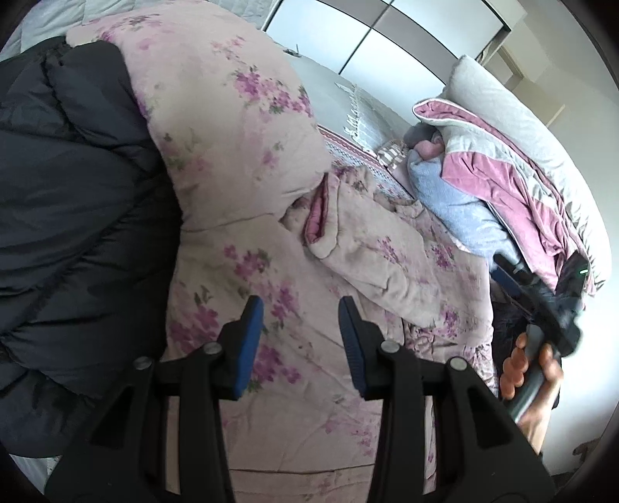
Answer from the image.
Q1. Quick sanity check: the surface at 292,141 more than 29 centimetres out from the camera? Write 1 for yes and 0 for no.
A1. 0

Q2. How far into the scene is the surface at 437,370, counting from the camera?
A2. 6.7 centimetres.

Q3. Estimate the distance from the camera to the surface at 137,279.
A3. 12.5 centimetres.

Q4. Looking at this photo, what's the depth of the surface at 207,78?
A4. 13.0 centimetres.

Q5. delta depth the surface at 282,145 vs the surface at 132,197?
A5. 6.7 centimetres.

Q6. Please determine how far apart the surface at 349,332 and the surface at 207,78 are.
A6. 18.7 centimetres.

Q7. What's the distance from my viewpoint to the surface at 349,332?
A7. 9.3 centimetres.

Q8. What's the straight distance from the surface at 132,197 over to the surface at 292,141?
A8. 14.1 centimetres.

